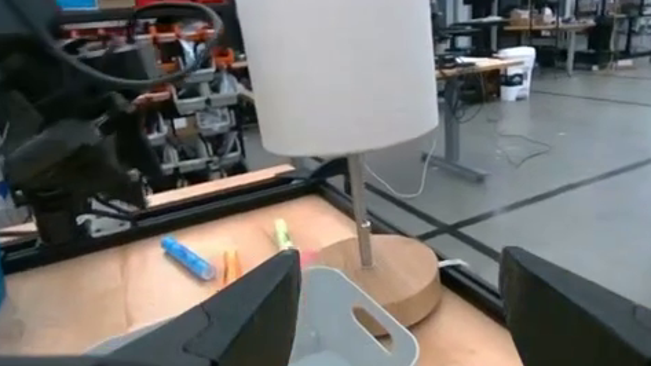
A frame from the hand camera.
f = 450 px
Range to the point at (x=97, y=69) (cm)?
38.3 centimeters.
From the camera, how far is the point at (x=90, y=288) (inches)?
20.8 inches.
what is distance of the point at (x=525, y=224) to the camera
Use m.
2.273 meters.
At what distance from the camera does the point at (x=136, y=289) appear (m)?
0.516 meters.
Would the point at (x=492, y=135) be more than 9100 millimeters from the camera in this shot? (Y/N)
N.
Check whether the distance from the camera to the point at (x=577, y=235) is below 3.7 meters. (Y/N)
Y.
